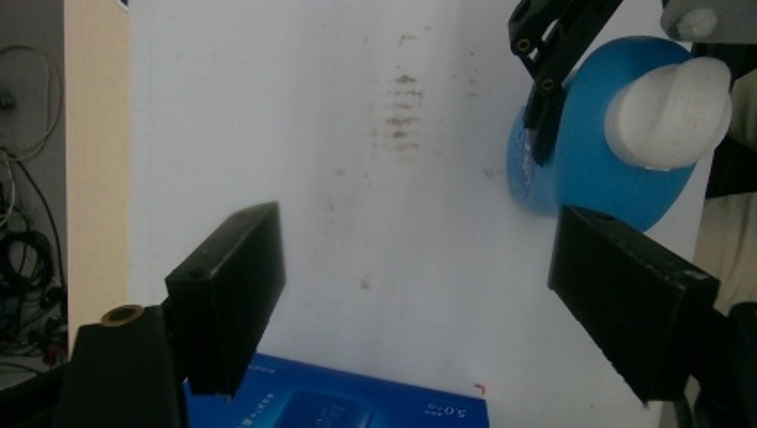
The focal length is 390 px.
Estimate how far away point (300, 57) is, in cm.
33.6
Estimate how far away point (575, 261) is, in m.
0.091
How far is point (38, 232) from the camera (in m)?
1.176
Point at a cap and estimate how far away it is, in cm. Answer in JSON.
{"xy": [668, 115], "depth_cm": 11.8}
